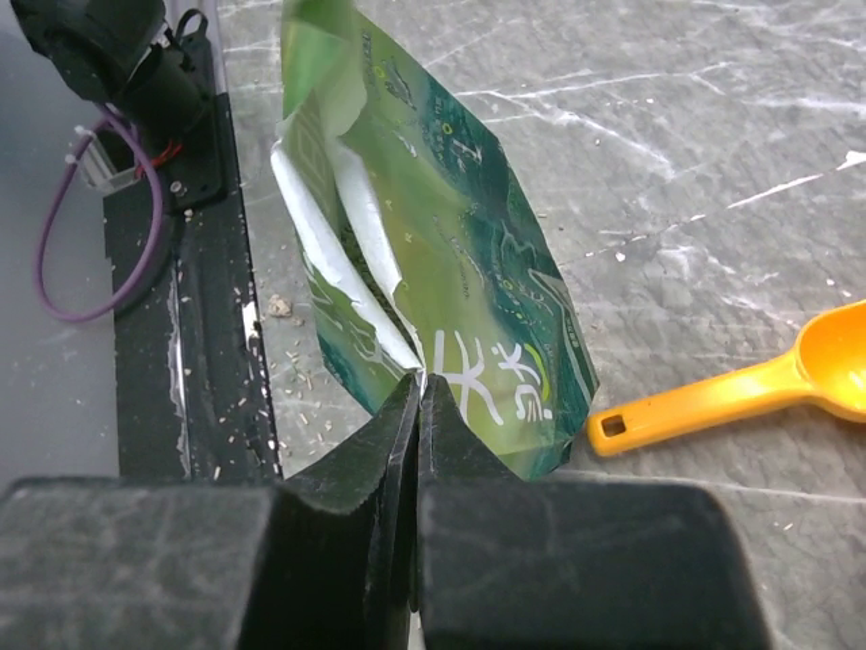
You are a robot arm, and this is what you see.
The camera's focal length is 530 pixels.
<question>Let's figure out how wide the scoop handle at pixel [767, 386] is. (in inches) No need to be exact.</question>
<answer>1 in</answer>
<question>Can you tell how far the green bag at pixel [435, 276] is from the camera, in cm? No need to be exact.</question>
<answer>17 cm</answer>
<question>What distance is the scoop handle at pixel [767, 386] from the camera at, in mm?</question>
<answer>267 mm</answer>
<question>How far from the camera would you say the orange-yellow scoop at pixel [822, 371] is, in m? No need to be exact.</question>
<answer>0.27 m</answer>
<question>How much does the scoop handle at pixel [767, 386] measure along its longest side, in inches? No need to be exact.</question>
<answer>4 in</answer>
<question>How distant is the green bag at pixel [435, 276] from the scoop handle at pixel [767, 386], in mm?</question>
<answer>199 mm</answer>
